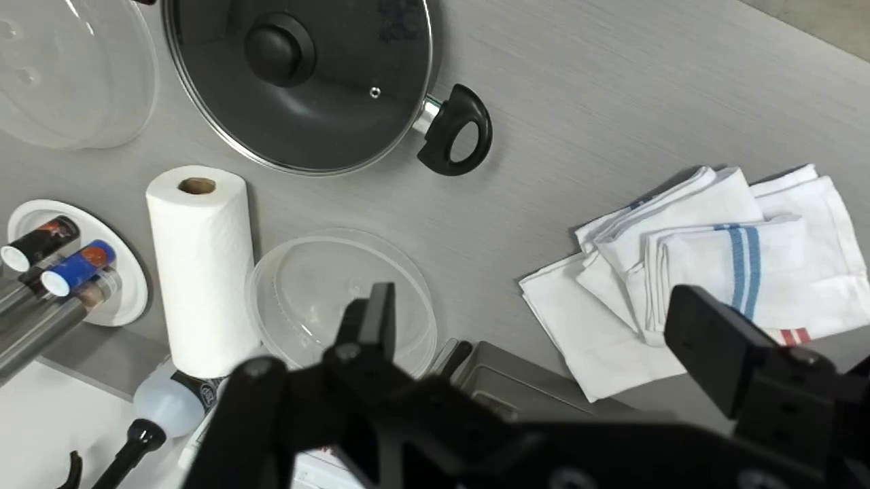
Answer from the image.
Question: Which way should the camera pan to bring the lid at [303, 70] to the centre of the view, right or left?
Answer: Left

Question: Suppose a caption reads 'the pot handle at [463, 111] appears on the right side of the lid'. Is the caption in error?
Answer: No

